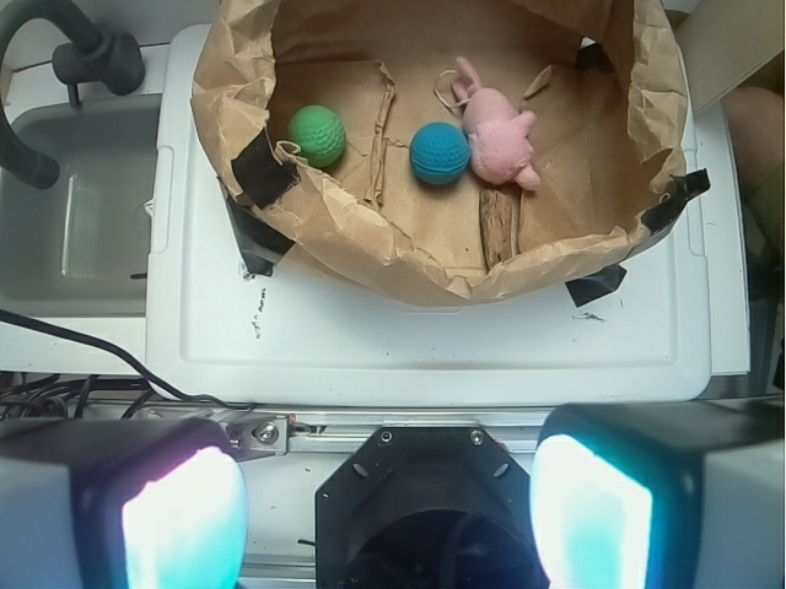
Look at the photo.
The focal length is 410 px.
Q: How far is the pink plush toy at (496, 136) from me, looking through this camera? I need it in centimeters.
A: 26.2 centimeters
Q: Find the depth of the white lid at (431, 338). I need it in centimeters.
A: 28.3 centimeters
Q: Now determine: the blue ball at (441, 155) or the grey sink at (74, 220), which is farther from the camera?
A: the grey sink
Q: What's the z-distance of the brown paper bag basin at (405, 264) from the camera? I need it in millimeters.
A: 168 millimeters
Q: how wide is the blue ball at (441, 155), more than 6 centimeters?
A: no
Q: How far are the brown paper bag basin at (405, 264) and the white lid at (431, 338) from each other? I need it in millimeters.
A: 125 millimeters
